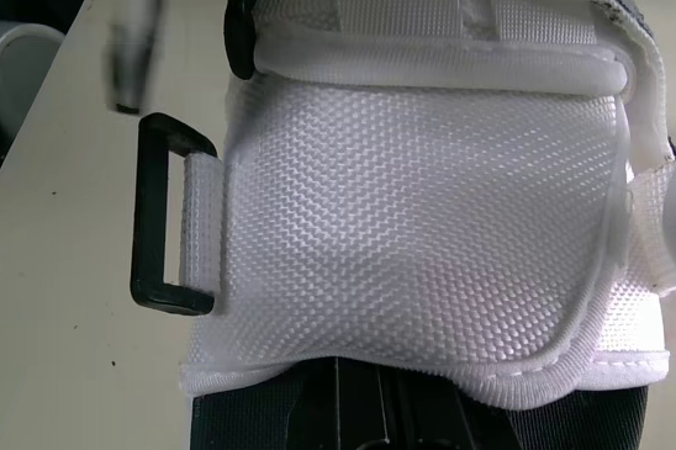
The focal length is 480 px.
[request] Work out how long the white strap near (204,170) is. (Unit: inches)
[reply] I'd put the white strap near (204,170) at 1in.
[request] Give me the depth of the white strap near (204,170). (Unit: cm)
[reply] Looks like 9cm.
